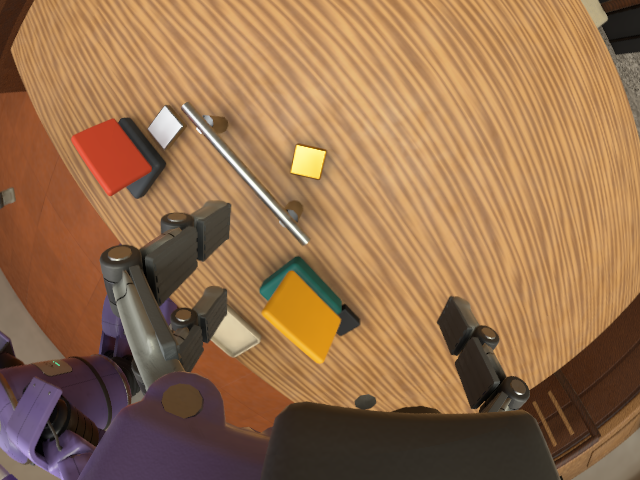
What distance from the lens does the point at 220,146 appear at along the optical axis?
33.3 cm

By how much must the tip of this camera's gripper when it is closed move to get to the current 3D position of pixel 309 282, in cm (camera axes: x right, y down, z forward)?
(-2.7, 4.0, 28.0)

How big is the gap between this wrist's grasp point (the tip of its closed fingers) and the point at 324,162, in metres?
0.275

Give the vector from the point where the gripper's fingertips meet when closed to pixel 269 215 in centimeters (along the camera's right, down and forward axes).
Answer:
(-9.2, -6.7, 28.6)

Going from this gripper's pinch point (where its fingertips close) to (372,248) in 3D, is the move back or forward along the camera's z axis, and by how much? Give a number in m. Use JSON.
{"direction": "forward", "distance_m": 0.293}

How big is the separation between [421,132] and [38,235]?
275.4 centimetres

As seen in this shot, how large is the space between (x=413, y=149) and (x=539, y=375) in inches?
29.17

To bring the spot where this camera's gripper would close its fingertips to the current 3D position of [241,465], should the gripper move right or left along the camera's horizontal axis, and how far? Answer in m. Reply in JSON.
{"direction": "left", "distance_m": 0.022}

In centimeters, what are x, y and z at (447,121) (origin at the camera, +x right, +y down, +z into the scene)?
(19.2, -17.8, 35.9)

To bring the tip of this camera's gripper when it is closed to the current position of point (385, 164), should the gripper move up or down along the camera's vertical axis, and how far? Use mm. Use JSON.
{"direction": "up", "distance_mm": 140}

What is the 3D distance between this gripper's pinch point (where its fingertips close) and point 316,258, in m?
0.308

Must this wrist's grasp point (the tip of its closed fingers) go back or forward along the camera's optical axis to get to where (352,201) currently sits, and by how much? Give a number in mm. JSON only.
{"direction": "forward", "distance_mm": 267}

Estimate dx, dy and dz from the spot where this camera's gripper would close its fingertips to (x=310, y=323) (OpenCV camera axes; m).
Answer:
(-0.024, 0.092, 0.232)

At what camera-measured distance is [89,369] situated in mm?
489

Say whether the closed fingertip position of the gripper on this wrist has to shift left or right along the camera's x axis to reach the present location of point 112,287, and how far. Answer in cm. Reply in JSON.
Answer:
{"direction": "left", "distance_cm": 7.6}

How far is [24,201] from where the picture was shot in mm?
1356

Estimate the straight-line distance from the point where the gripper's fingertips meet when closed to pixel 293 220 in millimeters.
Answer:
229

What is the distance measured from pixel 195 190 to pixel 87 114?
322mm

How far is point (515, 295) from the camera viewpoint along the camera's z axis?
45.8cm

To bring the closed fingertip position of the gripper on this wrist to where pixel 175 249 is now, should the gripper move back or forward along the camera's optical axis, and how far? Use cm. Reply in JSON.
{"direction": "back", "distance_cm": 6.2}
